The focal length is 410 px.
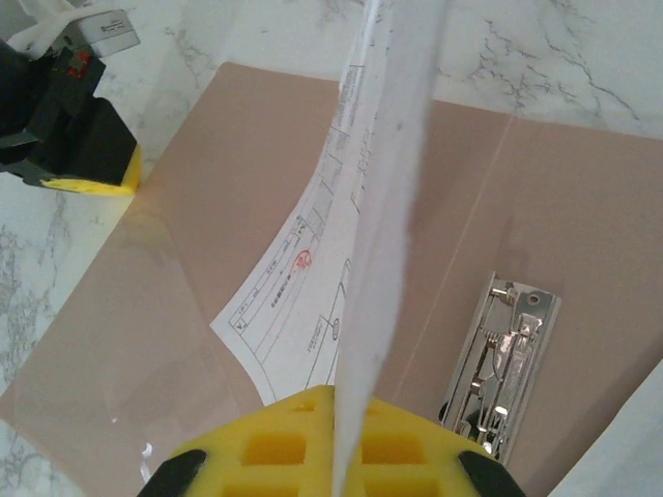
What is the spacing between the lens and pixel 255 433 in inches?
2.79

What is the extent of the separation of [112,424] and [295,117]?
23.6cm

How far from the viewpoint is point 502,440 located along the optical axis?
18.7cm

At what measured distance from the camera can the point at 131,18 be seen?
412 mm

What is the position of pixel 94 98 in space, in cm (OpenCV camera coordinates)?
(-15.4, -10.0, 26.3)

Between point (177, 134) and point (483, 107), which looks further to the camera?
point (177, 134)

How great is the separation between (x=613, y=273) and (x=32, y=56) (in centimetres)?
33.8

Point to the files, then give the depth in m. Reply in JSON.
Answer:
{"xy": [300, 269], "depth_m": 0.248}

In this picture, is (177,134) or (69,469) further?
(177,134)

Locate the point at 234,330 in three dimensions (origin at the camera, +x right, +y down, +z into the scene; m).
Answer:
(-0.058, 0.048, 0.246)

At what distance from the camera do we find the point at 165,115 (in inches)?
13.40

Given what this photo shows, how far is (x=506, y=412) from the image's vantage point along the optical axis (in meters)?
0.19

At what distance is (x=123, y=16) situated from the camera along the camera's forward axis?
280 mm

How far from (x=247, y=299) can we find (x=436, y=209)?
127 millimetres

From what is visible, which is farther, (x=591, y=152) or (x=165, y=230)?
(x=165, y=230)

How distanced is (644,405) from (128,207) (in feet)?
1.11

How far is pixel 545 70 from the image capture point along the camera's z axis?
0.26m

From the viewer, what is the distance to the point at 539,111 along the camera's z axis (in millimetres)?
249
